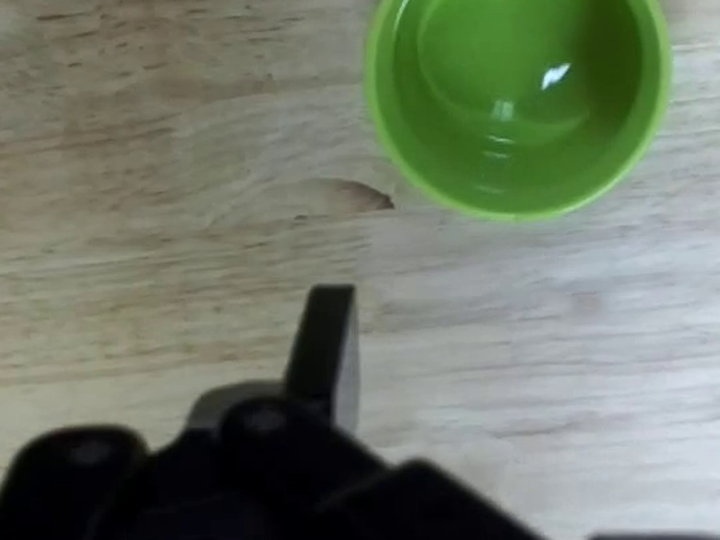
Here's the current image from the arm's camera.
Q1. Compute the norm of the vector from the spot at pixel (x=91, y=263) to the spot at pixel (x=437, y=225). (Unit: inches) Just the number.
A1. 5.7

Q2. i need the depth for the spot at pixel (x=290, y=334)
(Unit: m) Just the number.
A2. 0.411

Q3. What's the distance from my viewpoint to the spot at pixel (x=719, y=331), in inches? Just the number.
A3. 15.0

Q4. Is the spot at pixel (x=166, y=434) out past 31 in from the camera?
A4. No

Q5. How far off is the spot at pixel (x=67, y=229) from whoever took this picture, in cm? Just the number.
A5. 41.3

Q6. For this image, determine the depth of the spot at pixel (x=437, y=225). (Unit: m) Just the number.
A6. 0.386

